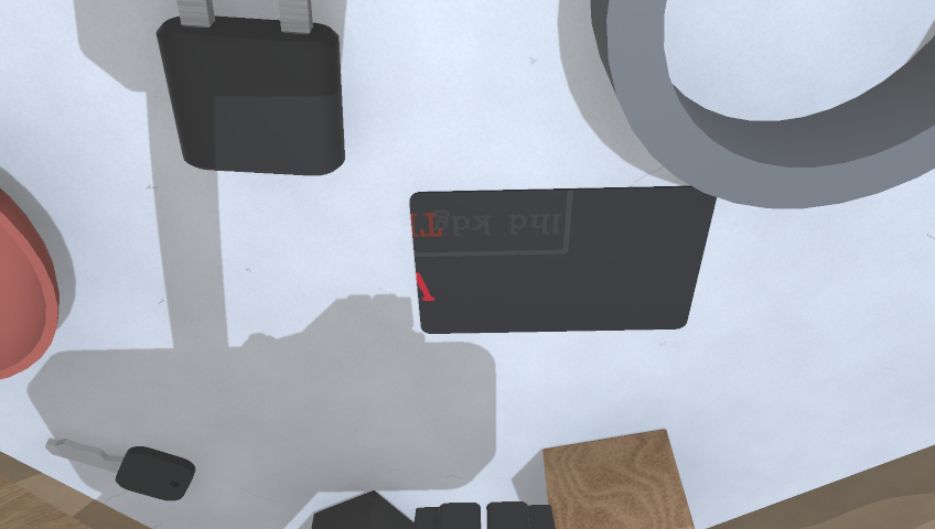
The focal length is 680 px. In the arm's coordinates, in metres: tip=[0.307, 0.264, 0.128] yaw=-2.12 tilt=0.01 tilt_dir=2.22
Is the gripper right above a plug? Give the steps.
Plug: at (255, 89)
Going straight down, the gripper lands at: (476, 200)
Gap right in the picture: about -0.050 m
Gap up in the picture: about 0.041 m
Picture right, in the arm's axes = (cos(yaw), sin(yaw)) = (cos(-2.12), sin(-2.12)) = (-0.522, -0.853)
Picture up, in the arm's axes = (-sin(yaw), cos(yaw)) = (0.853, -0.522)
Move = gap right * picture right + gap up * picture up = -0.050 * (-0.522, -0.853) + 0.041 * (0.853, -0.522) = (0.061, 0.021) m
New position = tip + move = (0.307, 0.264) + (0.061, 0.021) = (0.368, 0.285) m
Length of the move = sqrt(0.061^2 + 0.021^2) = 0.065 m
Lined up (within 0.02 m)? 0.065 >= 0.02, so no
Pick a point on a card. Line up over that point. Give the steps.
Card: at (558, 258)
Going straight down, the gripper lands at: (476, 200)
Gap right in the picture: about 0.024 m
Gap up in the picture: about -0.022 m
Picture right, in the arm's axes = (cos(yaw), sin(yaw)) = (cos(-2.12), sin(-2.12)) = (-0.522, -0.853)
Picture up, in the arm's axes = (-sin(yaw), cos(yaw)) = (0.853, -0.522)
Move = gap right * picture right + gap up * picture up = 0.024 * (-0.522, -0.853) + (-0.022) * (0.853, -0.522) = (-0.031, -0.009) m
New position = tip + move = (0.307, 0.264) + (-0.031, -0.009) = (0.276, 0.255) m
Length of the move = sqrt((-0.031)^2 + (-0.009)^2) = 0.032 m
Lined up already (within 0.02 m)? 0.032 >= 0.02, so no
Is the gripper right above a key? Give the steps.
Key: at (135, 467)
Going straight down, the gripper lands at: (476, 200)
Gap right in the picture: about -0.135 m
Gap up in the picture: about -0.117 m
Picture right, in the arm's axes = (cos(yaw), sin(yaw)) = (cos(-2.12), sin(-2.12)) = (-0.522, -0.853)
Picture up, in the arm's axes = (-sin(yaw), cos(yaw)) = (0.853, -0.522)
Move = gap right * picture right + gap up * picture up = -0.135 * (-0.522, -0.853) + (-0.117) * (0.853, -0.522) = (-0.029, 0.176) m
New position = tip + move = (0.307, 0.264) + (-0.029, 0.176) = (0.278, 0.440) m
Length of the move = sqrt((-0.029)^2 + 0.176^2) = 0.178 m
Lined up (within 0.02 m)? 0.178 >= 0.02, so no
